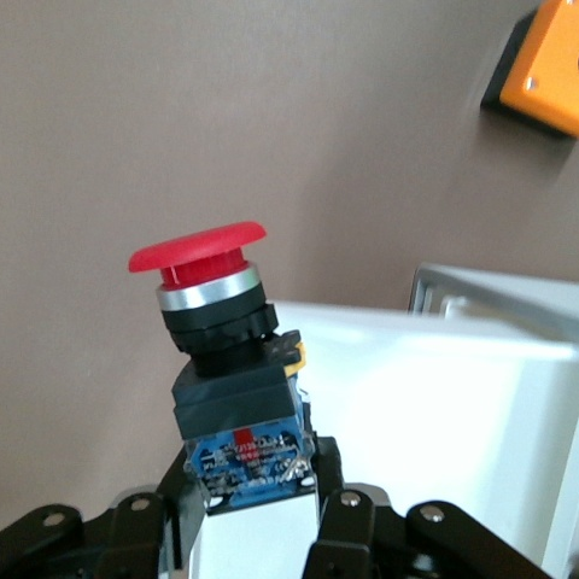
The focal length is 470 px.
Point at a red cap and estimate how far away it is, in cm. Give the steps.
Pixel: (199, 252)
Opposite edges: (193, 234), (205, 280)
Span in the image = sqrt((205 - 193)**2 + (280 - 234)**2) = 48 px
True span ~ 1.2 cm
Depth = focal length * true span / span in the image = 470 * 1.2 / 48 = 11.8 cm
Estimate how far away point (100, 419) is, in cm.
41.6
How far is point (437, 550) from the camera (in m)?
0.098
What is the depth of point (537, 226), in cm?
40.2
